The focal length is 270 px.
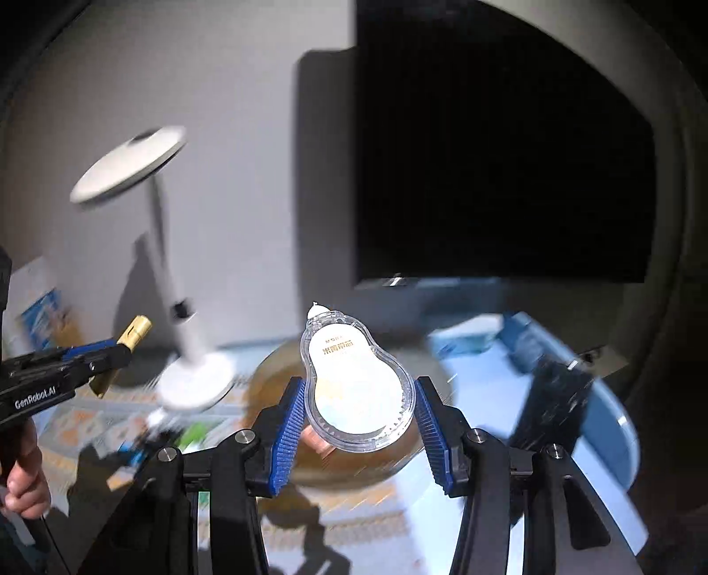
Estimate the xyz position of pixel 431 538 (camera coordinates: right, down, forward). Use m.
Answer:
(0.078, 0.236, 0.206)

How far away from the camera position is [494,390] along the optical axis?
41.0 cm

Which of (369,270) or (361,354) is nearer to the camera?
(361,354)

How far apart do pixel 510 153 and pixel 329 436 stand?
0.44m

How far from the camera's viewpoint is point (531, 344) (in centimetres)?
41.9

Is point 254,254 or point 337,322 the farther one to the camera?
point 254,254

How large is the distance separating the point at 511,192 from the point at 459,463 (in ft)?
1.38

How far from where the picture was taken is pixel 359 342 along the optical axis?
12.6 cm

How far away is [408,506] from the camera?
0.804 ft

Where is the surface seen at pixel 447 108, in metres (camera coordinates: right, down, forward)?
(0.124, -0.280, 0.279)

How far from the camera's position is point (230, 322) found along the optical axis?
491 millimetres

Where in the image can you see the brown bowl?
(283,376)

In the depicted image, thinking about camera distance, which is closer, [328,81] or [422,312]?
[328,81]

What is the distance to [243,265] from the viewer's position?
446mm

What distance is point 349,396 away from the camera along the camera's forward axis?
110mm

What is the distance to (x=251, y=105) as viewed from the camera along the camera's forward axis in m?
0.32

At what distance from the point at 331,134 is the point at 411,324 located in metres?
0.39

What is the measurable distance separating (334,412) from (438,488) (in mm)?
252
